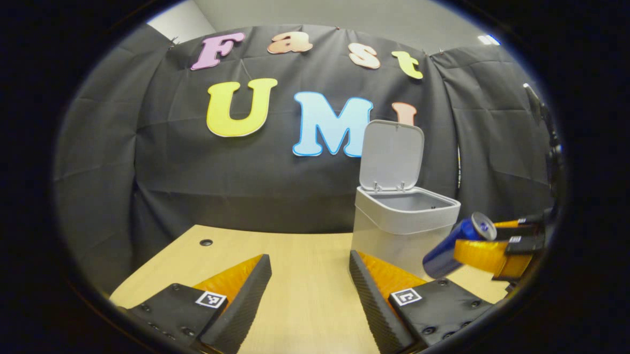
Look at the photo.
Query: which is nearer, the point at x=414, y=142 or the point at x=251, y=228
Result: The point at x=414, y=142
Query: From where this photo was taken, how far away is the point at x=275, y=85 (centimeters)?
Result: ~67.3 centimetres
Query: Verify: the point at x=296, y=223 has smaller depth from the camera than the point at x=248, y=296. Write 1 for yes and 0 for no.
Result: 0
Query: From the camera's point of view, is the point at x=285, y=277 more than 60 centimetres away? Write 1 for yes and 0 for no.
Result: 0
